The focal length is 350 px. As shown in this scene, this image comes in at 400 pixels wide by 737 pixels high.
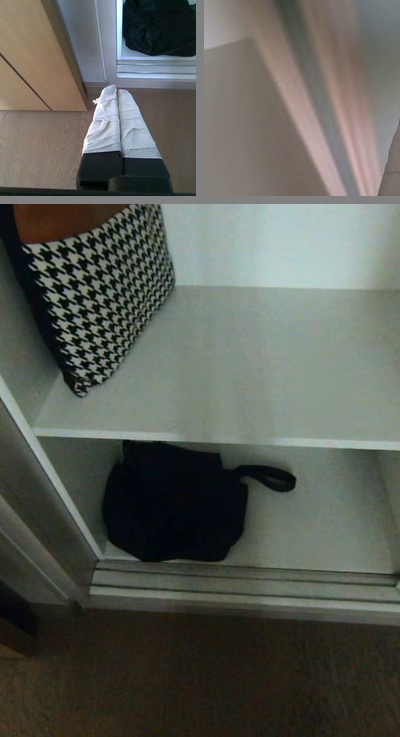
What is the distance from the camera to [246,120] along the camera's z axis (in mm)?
725

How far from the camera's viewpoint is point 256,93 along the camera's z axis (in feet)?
2.531

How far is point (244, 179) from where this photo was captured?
2.059ft

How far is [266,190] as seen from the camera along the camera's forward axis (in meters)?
0.602

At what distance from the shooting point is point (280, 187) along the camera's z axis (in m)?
0.600
